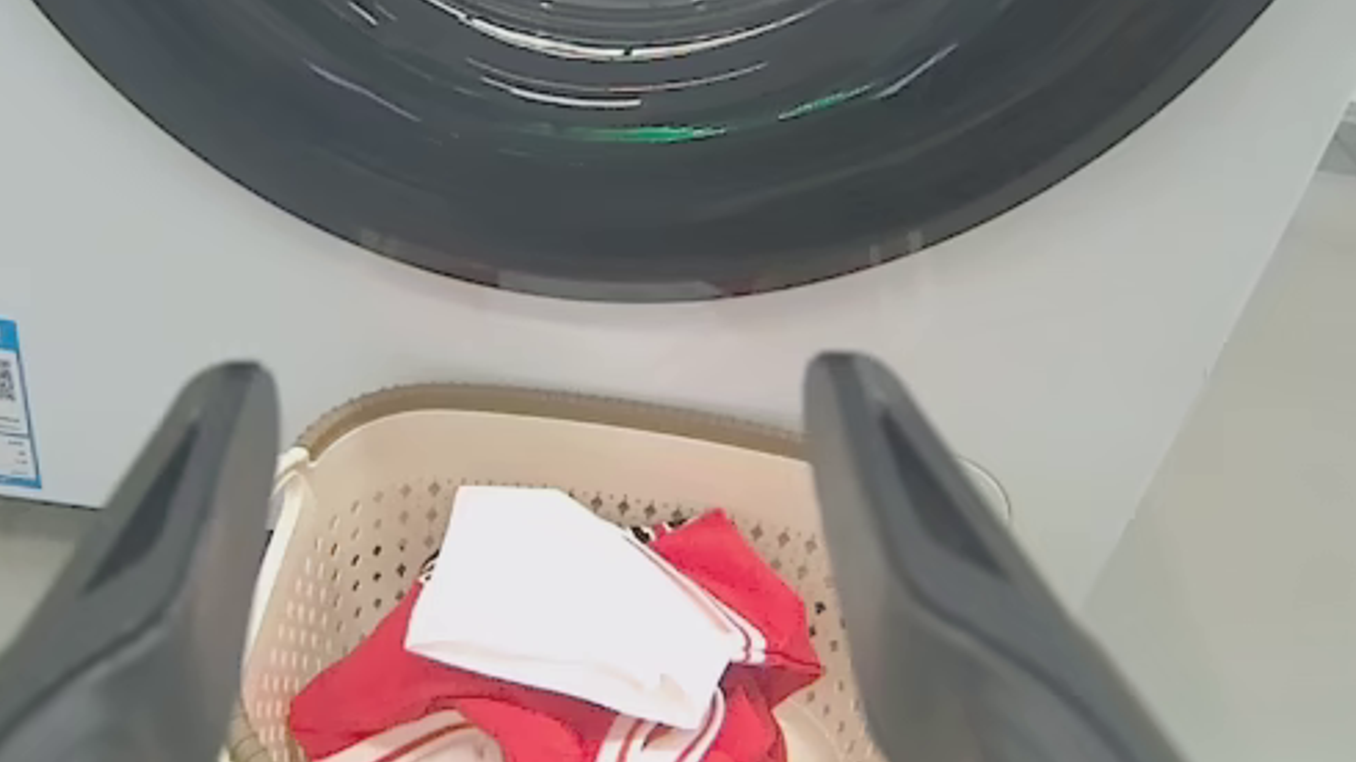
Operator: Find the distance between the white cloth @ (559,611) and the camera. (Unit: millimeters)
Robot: About 509 mm.
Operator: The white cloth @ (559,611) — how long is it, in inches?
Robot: About 5.1 in.
